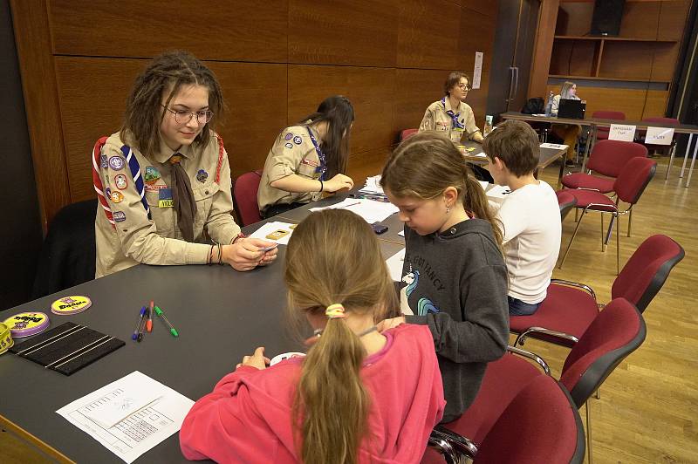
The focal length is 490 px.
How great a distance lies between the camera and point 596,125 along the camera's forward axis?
6266 millimetres

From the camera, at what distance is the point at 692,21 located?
27.1 ft

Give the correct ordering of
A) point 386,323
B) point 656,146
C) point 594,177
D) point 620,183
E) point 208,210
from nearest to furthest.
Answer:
1. point 386,323
2. point 208,210
3. point 620,183
4. point 594,177
5. point 656,146

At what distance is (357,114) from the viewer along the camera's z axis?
439 centimetres

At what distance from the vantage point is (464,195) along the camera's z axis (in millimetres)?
1312

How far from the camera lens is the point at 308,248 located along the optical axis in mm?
827

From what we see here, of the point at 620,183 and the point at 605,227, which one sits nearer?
the point at 620,183

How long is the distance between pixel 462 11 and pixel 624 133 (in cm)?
242

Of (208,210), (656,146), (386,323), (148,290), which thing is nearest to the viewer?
(386,323)

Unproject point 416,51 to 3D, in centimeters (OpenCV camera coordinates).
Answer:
(72, -191, 517)

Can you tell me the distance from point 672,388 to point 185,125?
8.17 ft

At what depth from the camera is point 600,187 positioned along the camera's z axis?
4363 mm

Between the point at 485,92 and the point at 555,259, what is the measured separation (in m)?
5.91

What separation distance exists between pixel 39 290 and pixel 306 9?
8.40 feet

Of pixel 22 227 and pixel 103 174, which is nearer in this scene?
pixel 103 174

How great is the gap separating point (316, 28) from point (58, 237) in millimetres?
2444

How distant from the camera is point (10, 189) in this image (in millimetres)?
1998

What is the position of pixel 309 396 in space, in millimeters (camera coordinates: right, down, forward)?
(-57, 238, 704)

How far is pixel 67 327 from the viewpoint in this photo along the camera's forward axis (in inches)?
48.5

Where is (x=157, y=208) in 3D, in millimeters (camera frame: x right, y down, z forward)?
(-691, -87, 1757)

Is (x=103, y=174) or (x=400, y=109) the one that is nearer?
(x=103, y=174)

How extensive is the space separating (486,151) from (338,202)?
2.66ft

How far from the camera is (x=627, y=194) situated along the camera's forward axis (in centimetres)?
366
